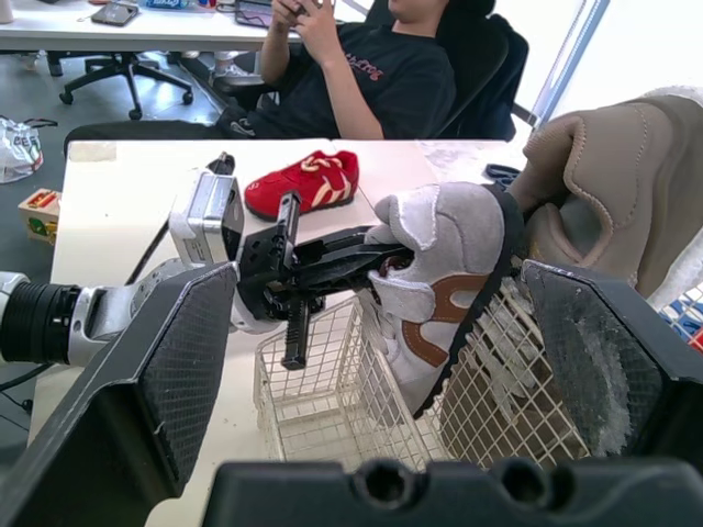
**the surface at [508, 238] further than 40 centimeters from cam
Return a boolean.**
false

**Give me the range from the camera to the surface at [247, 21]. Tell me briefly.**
The depth is 124.1 centimeters.

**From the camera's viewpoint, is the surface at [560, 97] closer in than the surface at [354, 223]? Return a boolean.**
false

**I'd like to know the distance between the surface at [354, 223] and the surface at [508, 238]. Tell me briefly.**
Around 38.9 centimeters.

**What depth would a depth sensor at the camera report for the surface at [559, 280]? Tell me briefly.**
8.7 centimeters from the camera.

